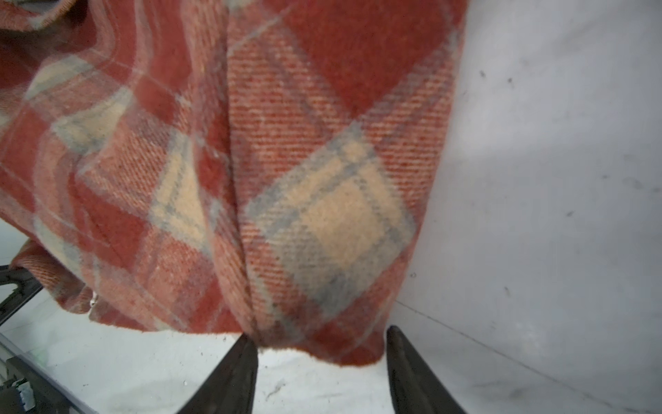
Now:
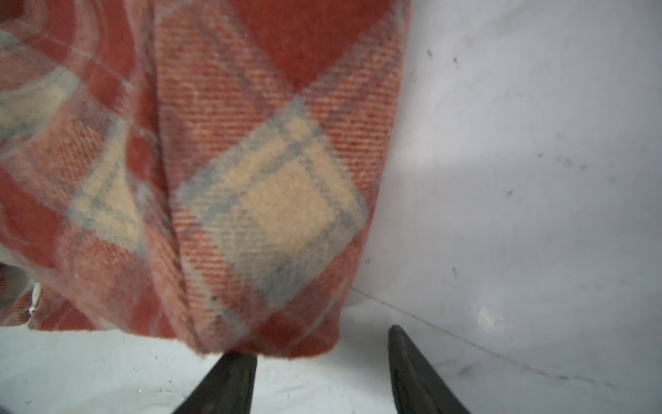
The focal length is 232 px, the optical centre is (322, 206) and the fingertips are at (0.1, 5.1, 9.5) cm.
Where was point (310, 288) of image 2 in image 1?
[360, 301]
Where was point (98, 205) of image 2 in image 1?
[170, 210]
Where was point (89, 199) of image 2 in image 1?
[163, 206]
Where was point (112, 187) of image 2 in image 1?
[179, 195]
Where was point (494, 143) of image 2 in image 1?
[551, 163]
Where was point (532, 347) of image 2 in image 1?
[588, 375]
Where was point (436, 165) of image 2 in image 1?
[488, 182]
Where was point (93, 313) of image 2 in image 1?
[160, 312]
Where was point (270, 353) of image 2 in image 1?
[322, 358]
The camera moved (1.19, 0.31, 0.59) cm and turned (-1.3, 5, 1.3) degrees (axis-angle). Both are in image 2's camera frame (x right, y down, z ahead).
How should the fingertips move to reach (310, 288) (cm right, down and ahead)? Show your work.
Match in image 1: (360, 301)
Lens distortion: small
Corrected for the turn = (360, 301) rotated by (1.3, -5, -1.3) degrees = (341, 293)
Parallax in x = 341 − 310 = 31 px
Pixels from centre = 341 − 322 = 19 px
Depth = (focal length × move right − pixels from centre × move ahead) ÷ parallax = (232 × 1.19 − 19 × 0.59) ÷ 31 = (276.08 − 11.21) ÷ 31 = 264.87 ÷ 31 = 8.5 cm
Right of the camera ≈ -0.5 cm
Down from the camera ≈ 2.8 cm
Offset = (right, down, depth) − fingertips = (-0.5, 2.8, 8.5) − (0.1, 5.1, 9.5) = (-0.6, -2.3, -1.0) cm
Between the fingers? no
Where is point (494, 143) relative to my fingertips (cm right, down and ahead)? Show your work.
Match in image 1: (551, 163)
Lens distortion: small
Corrected for the turn = (551, 163) rotated by (1.3, -5, -1.3) degrees = (514, 156)
Parallax in x = 514 − 494 = 20 px
Pixels from centre = 514 − 322 = 192 px
Depth = (focal length × move right − pixels from centre × move ahead) ÷ parallax = (232 × 1.19 − 192 × 0.59) ÷ 20 = (276.08 − 113.28) ÷ 20 = 162.8 ÷ 20 = 8.1 cm
Right of the camera = (x − centre x) × depth ÷ focal length = (494 − 322) × 8.1 ÷ 232 = 6.0 cm
Down from the camera = (y − centre y) × depth ÷ focal length = (143 − 206) × 8.1 ÷ 232 = -2.2 cm
Offset = (right, down, depth) − fingertips = (6.0, -2.2, 8.1) − (0.1, 5.1, 9.5) = (5.9, -7.3, -1.4) cm
Between the fingers? no
